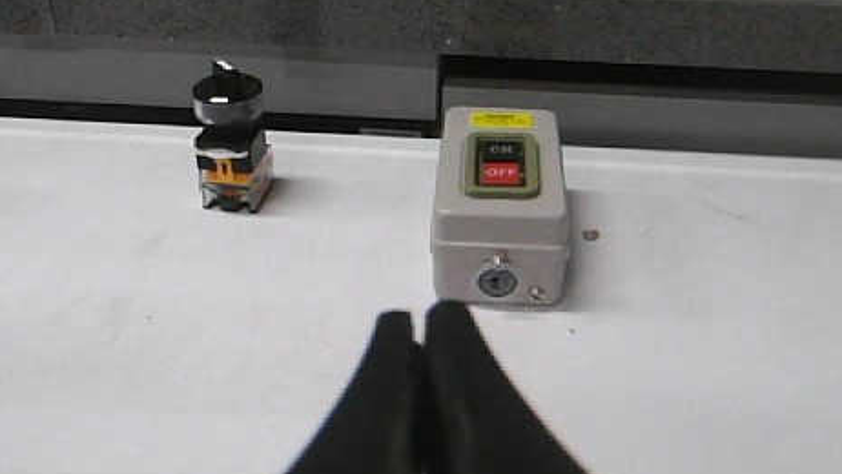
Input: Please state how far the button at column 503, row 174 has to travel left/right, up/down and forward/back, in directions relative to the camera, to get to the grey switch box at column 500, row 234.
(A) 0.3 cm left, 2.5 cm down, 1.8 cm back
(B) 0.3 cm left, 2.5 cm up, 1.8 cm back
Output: (A) 0.3 cm left, 2.5 cm down, 1.8 cm back
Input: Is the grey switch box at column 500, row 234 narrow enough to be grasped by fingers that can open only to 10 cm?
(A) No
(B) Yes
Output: (B) Yes
